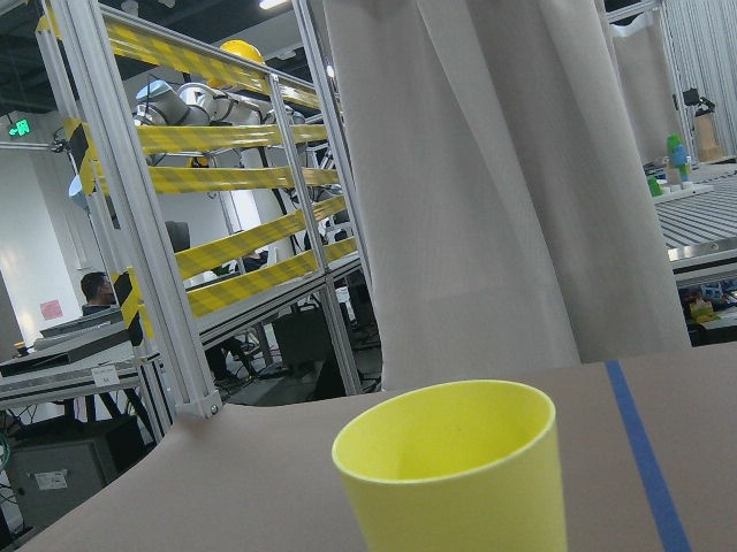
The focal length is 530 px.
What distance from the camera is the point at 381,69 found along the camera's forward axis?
1.048m

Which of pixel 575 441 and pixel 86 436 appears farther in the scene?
pixel 86 436

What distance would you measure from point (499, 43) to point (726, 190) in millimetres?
1001

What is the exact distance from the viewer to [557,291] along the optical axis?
922 millimetres

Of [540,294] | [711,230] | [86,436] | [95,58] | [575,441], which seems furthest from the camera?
[86,436]

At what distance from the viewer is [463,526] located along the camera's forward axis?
153 millimetres

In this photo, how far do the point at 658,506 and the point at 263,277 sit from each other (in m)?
1.799

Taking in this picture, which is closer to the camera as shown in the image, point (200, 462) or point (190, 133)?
point (200, 462)

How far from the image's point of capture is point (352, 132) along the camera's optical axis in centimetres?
102.2

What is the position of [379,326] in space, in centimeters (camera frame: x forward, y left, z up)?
(105.4, -2.2, -9.4)

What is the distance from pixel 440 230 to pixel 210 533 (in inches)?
30.34

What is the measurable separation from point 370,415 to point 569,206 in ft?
2.759

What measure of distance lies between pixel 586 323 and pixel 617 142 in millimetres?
320

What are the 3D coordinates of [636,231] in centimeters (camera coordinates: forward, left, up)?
(85.5, -42.8, 7.5)

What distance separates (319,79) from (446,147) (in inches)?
11.40

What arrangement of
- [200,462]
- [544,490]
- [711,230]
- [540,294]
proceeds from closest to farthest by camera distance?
1. [544,490]
2. [200,462]
3. [540,294]
4. [711,230]

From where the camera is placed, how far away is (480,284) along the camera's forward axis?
1011 millimetres

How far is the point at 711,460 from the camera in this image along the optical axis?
27.5 centimetres

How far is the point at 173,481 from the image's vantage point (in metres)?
0.429

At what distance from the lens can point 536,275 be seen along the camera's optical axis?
3.021 ft

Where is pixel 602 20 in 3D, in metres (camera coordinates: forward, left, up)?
(0.914, -0.402, 0.444)

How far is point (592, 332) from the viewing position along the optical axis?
37.83 inches
